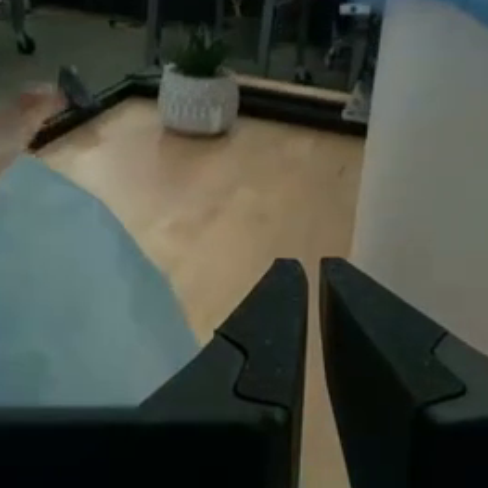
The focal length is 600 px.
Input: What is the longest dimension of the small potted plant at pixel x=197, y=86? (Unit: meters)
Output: 0.130 m.
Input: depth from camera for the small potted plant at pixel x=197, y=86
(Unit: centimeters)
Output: 67.7 cm.
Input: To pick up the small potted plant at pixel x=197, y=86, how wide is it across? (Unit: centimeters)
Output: 8.4 cm.
